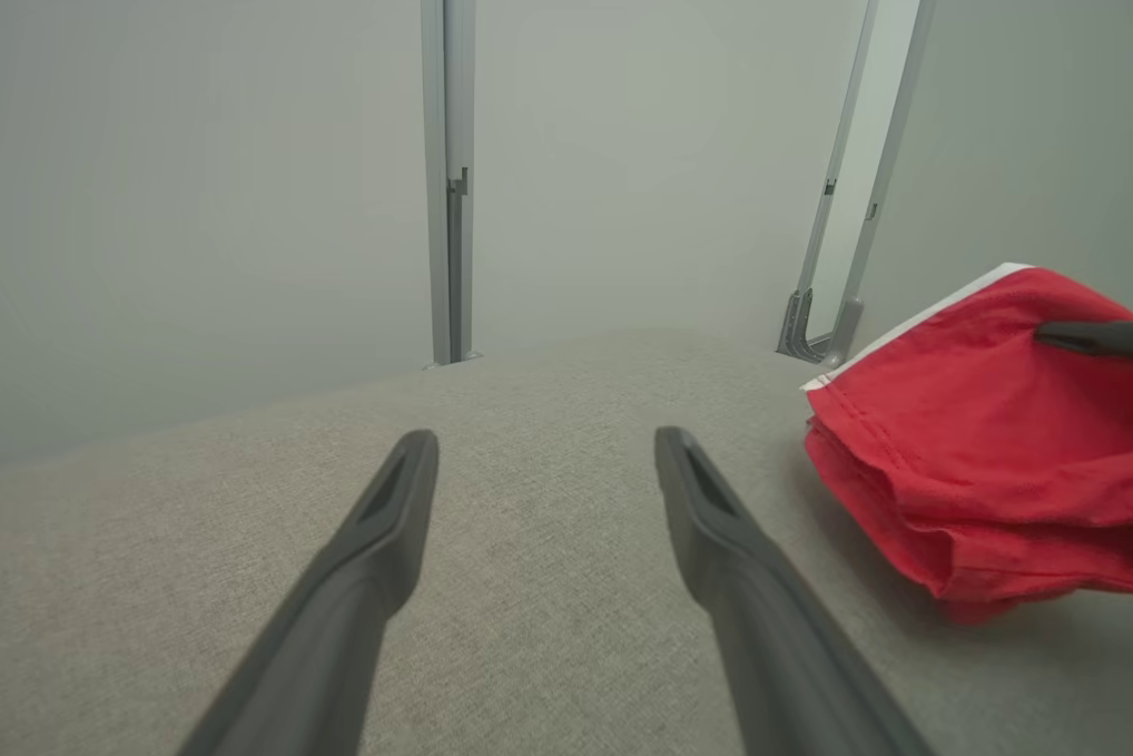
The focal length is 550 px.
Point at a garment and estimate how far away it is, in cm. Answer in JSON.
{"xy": [978, 470], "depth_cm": 23.2}
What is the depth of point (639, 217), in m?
0.942
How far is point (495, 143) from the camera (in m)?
0.722
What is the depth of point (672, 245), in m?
1.024
